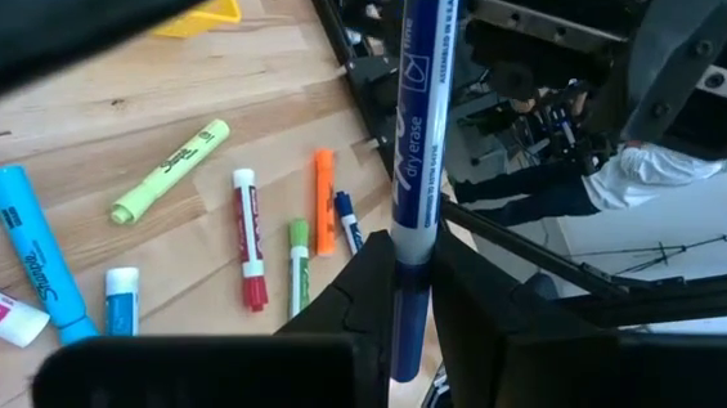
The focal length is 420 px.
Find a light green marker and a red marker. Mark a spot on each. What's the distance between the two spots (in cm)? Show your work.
Light green marker: at (300, 273), depth ≈ 38.2 cm
Red marker: at (254, 290), depth ≈ 33.9 cm
Difference in the image plane ≈ 3.0 cm
Depth difference = 38.2 − 33.9 = 4.3 cm
Total distance = √(difference in the image plane² + depth difference²) = √(3.0² + 4.3²) = 5.2 cm
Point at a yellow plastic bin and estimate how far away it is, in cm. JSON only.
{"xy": [220, 10], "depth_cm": 35.5}
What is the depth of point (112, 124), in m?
0.298
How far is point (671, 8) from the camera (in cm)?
14.1
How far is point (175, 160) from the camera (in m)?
0.314
